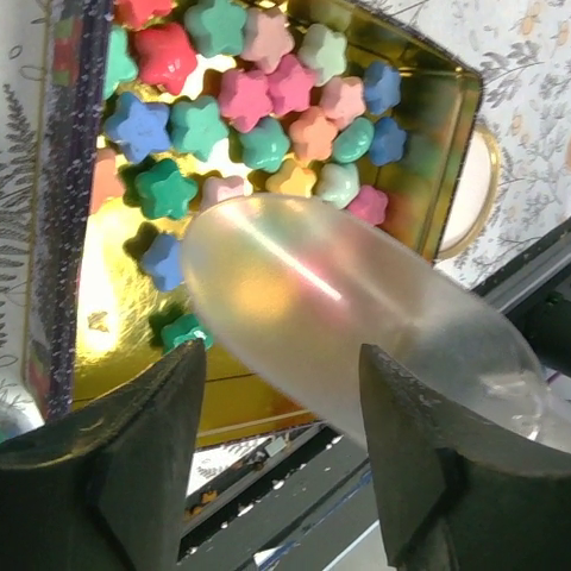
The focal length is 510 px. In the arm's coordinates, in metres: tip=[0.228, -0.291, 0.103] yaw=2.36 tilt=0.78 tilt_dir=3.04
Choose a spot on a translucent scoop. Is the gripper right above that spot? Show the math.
Translucent scoop: pixel (311, 288)
Spot straight below the gripper: (159, 273)
Error right in the image ≈ 0.019 m
Error up in the image ≈ 0.013 m (measured parallel to the ground, though from here the point appears below the landing spot)
Image right, in the arm's axes = (cos(yaw), sin(yaw)) = (cos(2.36), sin(2.36)) = (-0.710, 0.704)
Image up, in the arm's axes = (-sin(yaw), cos(yaw)) = (-0.704, -0.710)
Move = error right × image right + error up × image up = 0.019 × (-0.710, 0.704) + 0.013 × (-0.704, -0.710) = (-0.023, 0.004) m
Target = tip + move = (0.228, -0.291) + (-0.023, 0.004) = (0.205, -0.287) m
Length of the move = √((-0.023)² + 0.004²) = 0.023 m
Lined up (within 0.02 m)? 0.023 ≥ 0.02, so no
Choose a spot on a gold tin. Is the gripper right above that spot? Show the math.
Gold tin: pixel (125, 309)
Spot straight below the gripper: (159, 273)
Error right in the image ≈ -0.011 m
Error up in the image ≈ -0.018 m
Image right, in the arm's axes = (cos(yaw), sin(yaw)) = (cos(2.36), sin(2.36)) = (-0.710, 0.704)
Image up, in the arm's axes = (-sin(yaw), cos(yaw)) = (-0.704, -0.710)
Move = error right × image right + error up × image up = -0.011 × (-0.710, 0.704) + (-0.018) × (-0.704, -0.710) = (0.020, 0.005) m
Target = tip + move = (0.228, -0.291) + (0.020, 0.005) = (0.248, -0.286) m
Length of the move = √(0.020² + 0.005²) = 0.021 m
Lined up (within 0.02 m)? 0.021 ≥ 0.02, so no
